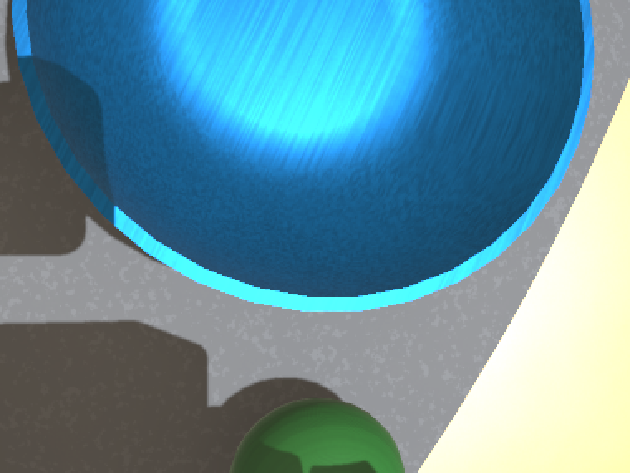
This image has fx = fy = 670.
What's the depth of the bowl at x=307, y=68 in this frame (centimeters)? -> 16.7cm
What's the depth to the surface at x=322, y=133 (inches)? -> 6.6in
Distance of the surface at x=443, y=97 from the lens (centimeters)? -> 17.2cm
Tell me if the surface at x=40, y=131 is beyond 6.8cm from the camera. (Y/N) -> Y
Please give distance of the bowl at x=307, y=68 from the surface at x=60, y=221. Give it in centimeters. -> 7.3cm
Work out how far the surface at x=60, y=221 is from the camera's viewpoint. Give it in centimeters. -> 15.8cm
